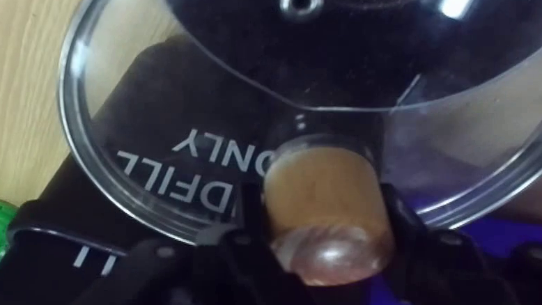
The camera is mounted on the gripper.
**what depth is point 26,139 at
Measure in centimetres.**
About 50.5 centimetres from the camera.

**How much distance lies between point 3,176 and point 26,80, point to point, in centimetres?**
Around 20.0 centimetres, point to point.

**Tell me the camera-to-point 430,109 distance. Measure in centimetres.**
Depth: 16.4 centimetres.

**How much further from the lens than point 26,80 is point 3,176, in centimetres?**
That's about 14.6 centimetres.

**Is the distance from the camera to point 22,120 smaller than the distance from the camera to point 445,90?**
Nope.

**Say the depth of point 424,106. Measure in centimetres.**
I'd estimate 16.4 centimetres.

